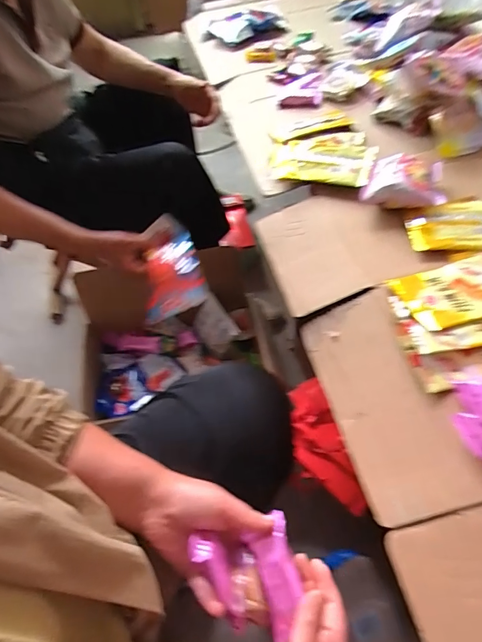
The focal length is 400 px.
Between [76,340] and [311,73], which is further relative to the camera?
[76,340]

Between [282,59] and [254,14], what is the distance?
0.790 feet

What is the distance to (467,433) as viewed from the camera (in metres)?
0.425

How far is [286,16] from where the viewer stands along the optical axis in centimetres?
117.7

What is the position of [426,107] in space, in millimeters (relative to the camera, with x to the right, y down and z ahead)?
(344, -395, 747)

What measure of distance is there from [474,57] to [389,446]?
28.02 inches

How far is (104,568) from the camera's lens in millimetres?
286

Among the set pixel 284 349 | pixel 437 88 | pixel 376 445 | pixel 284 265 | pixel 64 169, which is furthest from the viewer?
pixel 284 349

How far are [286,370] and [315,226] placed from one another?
1.509 feet

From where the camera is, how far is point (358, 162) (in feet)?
2.276

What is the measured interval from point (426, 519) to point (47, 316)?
3.764ft

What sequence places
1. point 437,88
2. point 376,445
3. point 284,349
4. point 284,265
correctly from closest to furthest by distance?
point 376,445
point 284,265
point 437,88
point 284,349

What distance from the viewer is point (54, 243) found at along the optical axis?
68.0 centimetres

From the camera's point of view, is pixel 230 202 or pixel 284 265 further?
pixel 230 202

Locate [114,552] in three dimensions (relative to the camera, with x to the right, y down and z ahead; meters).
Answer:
(-0.093, 0.170, 0.296)

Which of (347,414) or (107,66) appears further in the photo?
(107,66)

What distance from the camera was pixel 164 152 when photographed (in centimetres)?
79.6

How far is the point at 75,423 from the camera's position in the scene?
41.2 centimetres

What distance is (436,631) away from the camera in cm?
36.1

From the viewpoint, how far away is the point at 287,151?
0.738 meters

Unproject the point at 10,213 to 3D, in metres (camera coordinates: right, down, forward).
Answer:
(-0.360, -0.167, 0.630)

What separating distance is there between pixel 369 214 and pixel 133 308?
0.457 metres

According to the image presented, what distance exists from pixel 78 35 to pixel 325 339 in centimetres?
89.1
